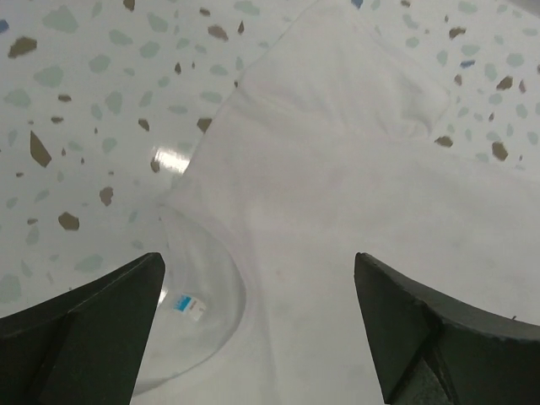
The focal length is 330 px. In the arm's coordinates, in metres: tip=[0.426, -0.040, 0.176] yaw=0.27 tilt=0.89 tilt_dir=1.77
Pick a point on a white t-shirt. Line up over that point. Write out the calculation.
White t-shirt: at (314, 170)
Where the gripper would land: (248, 240)
Error right in the picture: about 0.062 m
Error up in the picture: about 0.065 m
Picture right, in the arm's axes = (cos(yaw), sin(yaw)) = (cos(0.27), sin(0.27)) = (0.964, 0.267)
Picture up, in the arm's axes = (-sin(yaw), cos(yaw)) = (-0.267, 0.964)
Move = error right * picture right + error up * picture up = 0.062 * (0.964, 0.267) + 0.065 * (-0.267, 0.964) = (0.042, 0.079) m
New position = tip + move = (0.426, -0.040) + (0.042, 0.079) = (0.468, 0.039) m
Length of the move = sqrt(0.042^2 + 0.079^2) = 0.089 m
Already lined up (within 0.02 m)? 0.089 >= 0.02, so no
